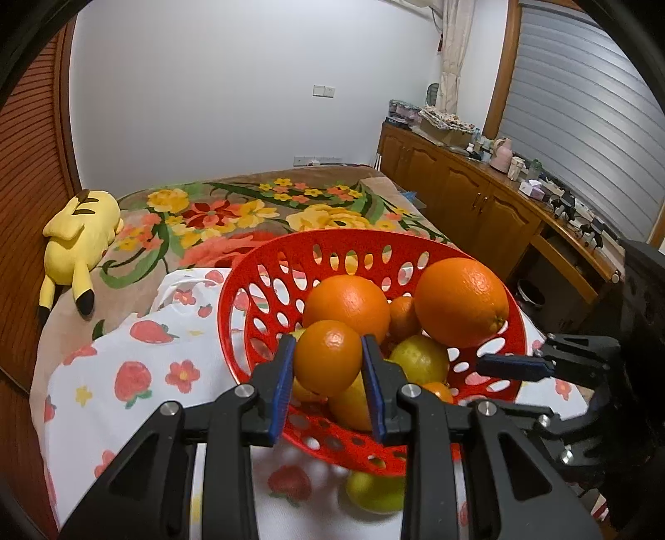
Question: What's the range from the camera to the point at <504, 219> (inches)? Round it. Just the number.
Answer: 45

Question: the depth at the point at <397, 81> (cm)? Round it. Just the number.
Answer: 165

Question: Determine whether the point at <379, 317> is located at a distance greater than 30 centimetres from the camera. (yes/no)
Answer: No.

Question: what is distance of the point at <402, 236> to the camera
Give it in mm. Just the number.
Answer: 268

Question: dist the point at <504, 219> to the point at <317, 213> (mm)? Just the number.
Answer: 1028

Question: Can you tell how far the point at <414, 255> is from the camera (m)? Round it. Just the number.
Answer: 0.27

